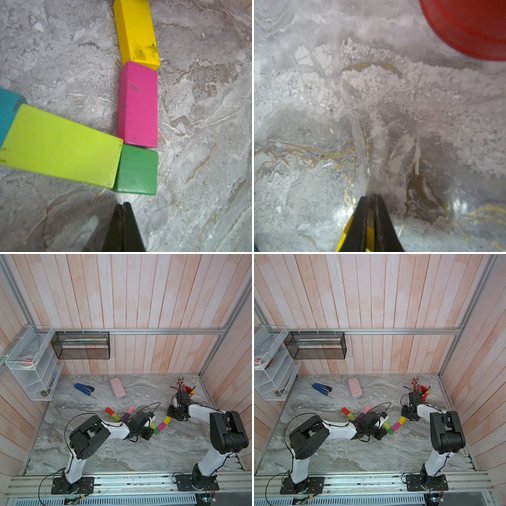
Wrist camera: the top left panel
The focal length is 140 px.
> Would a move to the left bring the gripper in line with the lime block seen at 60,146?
Yes.
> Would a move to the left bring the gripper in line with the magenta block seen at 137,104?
No.
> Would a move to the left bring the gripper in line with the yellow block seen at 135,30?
No.
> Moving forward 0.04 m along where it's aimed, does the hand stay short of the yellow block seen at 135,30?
Yes.
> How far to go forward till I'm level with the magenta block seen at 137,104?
About 4 cm.
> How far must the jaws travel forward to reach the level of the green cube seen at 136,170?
About 1 cm.
